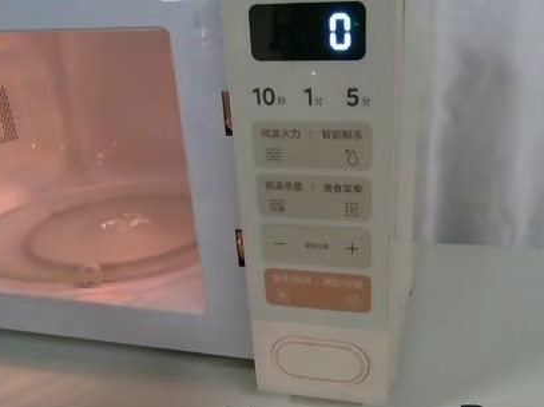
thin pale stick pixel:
Can't see any thin pale stick.
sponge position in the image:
Not in frame.
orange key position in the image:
[318, 290]
